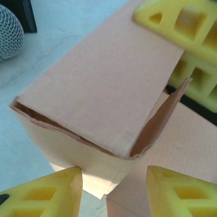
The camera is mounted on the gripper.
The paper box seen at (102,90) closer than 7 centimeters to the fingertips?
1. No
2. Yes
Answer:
2
